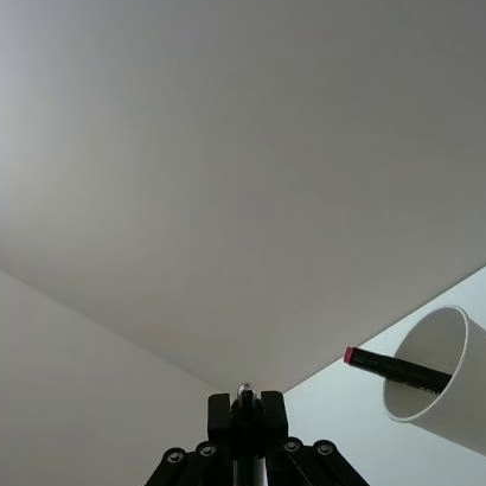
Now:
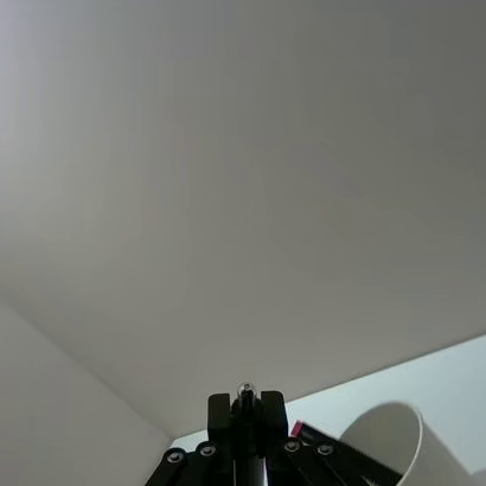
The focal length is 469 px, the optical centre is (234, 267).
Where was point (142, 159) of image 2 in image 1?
[162, 142]
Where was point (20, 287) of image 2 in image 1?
[76, 289]
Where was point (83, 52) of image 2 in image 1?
[89, 50]
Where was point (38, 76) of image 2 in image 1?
[54, 82]
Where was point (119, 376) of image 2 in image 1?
[181, 360]
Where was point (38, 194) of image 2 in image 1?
[75, 197]
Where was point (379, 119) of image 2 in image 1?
[381, 52]
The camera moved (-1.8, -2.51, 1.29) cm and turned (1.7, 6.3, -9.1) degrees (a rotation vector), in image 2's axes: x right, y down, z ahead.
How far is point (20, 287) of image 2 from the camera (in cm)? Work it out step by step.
Match in image 1: (76, 289)
Lens distortion: small
Corrected for the turn = (76, 289) rotated by (-1.7, -6.3, 9.1) degrees = (13, 274)
Parallax in y = 274 − 287 = -13 px
Pixels from centre = 274 − 267 = 7 px
Depth = (focal length × move down − pixels from centre × move ahead) / parallax = (469 × (-2.51) − 7 × 1.29) / (-13) = (-1177.19 − 9.03) / (-13) = -1186.22 / (-13) = 91.2 cm
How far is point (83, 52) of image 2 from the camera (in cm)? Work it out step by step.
Match in image 1: (89, 50)
Lens distortion: small
Corrected for the turn = (89, 50) rotated by (-1.7, -6.3, 9.1) degrees = (70, 34)
Parallax in y = 34 − 52 = -18 px
Pixels from centre = 34 − 267 = -233 px
Depth = (focal length × move down − pixels from centre × move ahead) / parallax = (469 × (-2.51) − (-233) × 1.29) / (-18) = (-1177.19 − (-300.57)) / (-18) = -876.62 / (-18) = 48.7 cm
